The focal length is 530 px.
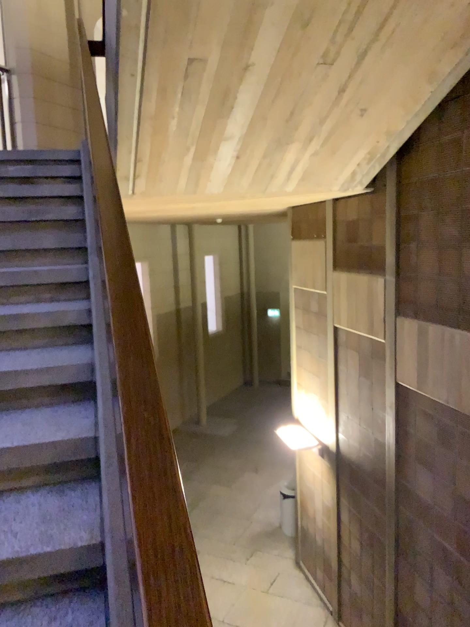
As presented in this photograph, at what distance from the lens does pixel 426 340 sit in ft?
13.5

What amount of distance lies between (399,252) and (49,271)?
9.85 feet

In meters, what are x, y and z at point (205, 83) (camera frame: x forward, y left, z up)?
(3.10, 0.17, 1.32)

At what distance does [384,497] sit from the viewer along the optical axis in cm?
495

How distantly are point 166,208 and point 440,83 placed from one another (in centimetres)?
258

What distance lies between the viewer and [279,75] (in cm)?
314

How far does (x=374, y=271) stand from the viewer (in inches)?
189

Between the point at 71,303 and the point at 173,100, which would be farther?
the point at 173,100

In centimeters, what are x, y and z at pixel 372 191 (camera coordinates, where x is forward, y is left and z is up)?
(471, -124, 104)

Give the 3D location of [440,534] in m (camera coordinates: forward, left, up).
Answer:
(4.12, -1.62, -1.78)

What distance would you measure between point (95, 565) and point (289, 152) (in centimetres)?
332

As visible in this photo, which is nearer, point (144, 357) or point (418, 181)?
point (144, 357)

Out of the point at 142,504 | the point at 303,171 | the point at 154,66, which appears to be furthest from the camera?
the point at 303,171

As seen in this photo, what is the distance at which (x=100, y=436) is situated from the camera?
141 centimetres

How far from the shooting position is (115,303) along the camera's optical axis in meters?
0.69

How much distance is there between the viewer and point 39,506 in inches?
57.1

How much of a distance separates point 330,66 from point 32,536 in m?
2.90

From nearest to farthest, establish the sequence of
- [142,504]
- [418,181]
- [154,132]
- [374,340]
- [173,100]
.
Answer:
[142,504] → [173,100] → [154,132] → [418,181] → [374,340]

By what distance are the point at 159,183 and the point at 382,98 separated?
180 cm

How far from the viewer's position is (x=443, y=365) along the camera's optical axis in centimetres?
390

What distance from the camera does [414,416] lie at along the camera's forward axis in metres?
4.38

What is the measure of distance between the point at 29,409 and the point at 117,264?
124 cm
